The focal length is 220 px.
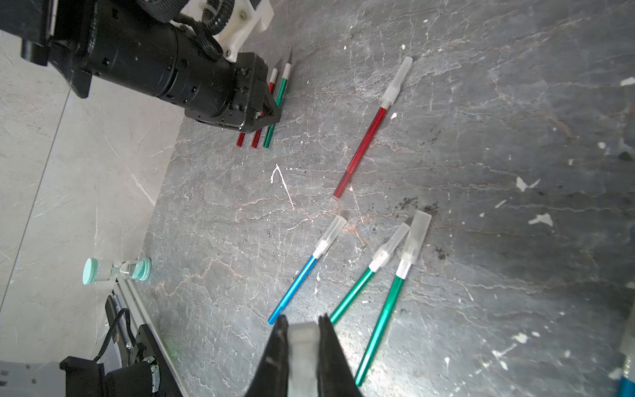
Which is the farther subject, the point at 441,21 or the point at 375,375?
the point at 441,21

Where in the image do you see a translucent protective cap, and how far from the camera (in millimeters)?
(301, 344), 81 millimeters

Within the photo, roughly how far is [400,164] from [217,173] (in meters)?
0.299

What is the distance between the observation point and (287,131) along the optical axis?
30.0 centimetres

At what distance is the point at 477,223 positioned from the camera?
0.568 ft

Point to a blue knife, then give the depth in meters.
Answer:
(299,281), 0.238 meters

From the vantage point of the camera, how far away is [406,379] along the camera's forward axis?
17.8 cm

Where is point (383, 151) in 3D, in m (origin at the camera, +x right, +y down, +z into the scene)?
(0.063, -0.043, 0.222)

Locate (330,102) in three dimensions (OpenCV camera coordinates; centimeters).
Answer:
(1.5, -10.8, 26.8)

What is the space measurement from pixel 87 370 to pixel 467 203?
0.510m

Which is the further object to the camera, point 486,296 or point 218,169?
point 218,169

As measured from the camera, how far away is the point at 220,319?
0.304 metres

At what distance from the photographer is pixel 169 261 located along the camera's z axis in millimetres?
411

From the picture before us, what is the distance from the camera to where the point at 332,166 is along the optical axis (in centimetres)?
25.1

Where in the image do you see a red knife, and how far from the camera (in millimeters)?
(364, 144), 228 millimeters

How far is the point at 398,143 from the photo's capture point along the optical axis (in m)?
0.216

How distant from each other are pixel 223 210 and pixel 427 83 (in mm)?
307

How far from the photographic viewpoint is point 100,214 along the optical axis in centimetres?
48.4

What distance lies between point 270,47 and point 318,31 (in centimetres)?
9.6

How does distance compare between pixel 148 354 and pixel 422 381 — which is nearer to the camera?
pixel 422 381
